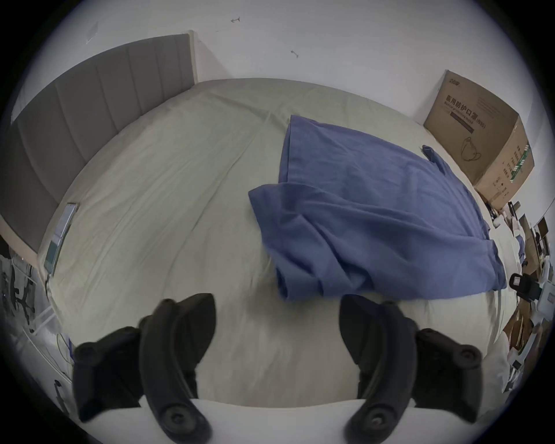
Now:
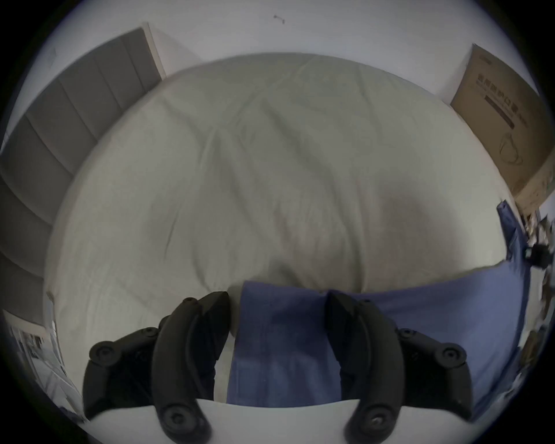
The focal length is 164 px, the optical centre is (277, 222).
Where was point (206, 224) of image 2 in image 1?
[279, 139]
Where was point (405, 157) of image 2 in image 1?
[360, 136]
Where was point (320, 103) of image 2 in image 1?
[321, 114]
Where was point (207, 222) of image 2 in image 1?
[279, 139]
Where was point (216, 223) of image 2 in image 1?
[283, 139]
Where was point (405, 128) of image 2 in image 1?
[365, 128]
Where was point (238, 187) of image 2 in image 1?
[290, 132]
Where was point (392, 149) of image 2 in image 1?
[354, 133]
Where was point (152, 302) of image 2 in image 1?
[250, 158]
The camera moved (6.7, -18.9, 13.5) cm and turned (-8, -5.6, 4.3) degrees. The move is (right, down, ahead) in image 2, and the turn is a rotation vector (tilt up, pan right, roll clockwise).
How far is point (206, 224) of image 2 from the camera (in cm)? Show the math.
Match in image 1: (279, 139)
Lens distortion: too large to triangulate
Estimated depth: about 11.4 cm
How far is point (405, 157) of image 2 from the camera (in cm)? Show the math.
Match in image 1: (360, 136)
Lens distortion: too large to triangulate
Estimated depth: about 13.6 cm
